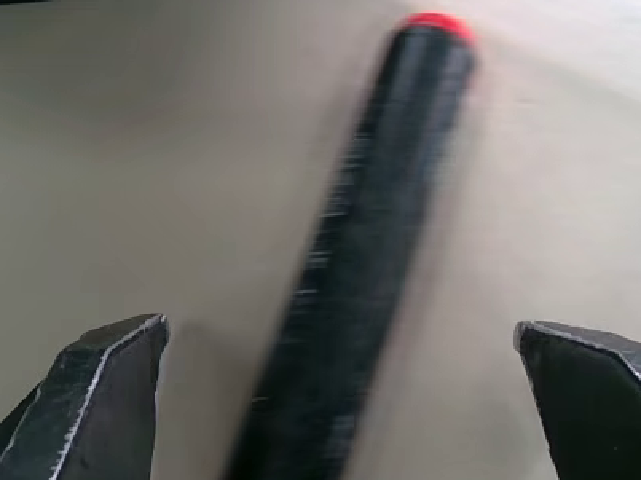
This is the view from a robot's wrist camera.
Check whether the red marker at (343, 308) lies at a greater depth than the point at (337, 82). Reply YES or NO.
NO
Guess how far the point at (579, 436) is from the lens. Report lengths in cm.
Close to 8.3 cm.
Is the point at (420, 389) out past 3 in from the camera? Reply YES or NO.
YES
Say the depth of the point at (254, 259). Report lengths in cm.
11.1 cm or so.
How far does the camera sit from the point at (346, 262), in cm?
Looks like 10.7 cm.
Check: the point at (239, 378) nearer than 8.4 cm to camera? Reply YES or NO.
NO
